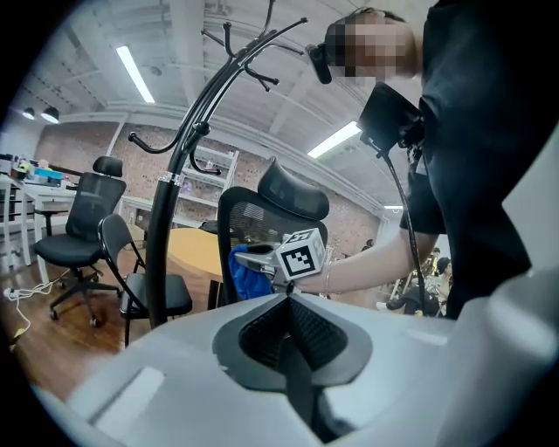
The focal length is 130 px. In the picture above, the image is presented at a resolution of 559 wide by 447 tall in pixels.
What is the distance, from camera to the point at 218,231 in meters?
0.299

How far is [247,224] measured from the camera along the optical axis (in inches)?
13.82

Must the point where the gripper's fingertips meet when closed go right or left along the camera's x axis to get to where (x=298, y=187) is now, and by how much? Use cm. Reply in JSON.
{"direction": "right", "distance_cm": 5.0}

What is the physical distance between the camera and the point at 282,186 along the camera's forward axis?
16.88 inches

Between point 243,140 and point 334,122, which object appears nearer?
point 334,122

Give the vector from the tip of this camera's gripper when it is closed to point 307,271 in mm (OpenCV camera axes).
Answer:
(35, 30, 120)

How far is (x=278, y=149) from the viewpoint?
2.681m

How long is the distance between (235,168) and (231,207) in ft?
9.238

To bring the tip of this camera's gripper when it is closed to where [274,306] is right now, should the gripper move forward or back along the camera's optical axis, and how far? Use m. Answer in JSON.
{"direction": "back", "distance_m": 0.022}

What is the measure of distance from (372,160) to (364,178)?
83.4cm

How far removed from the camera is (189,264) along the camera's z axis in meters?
0.385

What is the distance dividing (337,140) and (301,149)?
140.6 centimetres

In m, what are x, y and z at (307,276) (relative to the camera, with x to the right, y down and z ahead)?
(0.048, 0.098, 0.247)

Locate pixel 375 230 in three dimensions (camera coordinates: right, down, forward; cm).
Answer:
(357.5, 15.6, 456.7)

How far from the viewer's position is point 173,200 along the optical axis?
0.229m

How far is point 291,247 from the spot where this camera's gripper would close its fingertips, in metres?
0.116

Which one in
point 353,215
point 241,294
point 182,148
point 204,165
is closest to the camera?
point 182,148

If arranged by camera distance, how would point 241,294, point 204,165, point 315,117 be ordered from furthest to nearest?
point 204,165 → point 315,117 → point 241,294

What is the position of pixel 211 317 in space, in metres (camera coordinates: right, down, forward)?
(-0.044, 0.057, 0.067)

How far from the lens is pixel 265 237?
40.6 cm

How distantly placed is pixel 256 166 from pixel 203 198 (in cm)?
136.7

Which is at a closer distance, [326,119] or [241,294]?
[241,294]

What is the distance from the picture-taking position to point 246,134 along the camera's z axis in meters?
2.402

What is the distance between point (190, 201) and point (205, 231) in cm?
199.4

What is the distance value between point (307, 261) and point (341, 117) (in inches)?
102.87

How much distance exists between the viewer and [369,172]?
2828 mm

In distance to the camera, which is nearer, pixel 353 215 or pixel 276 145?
pixel 276 145
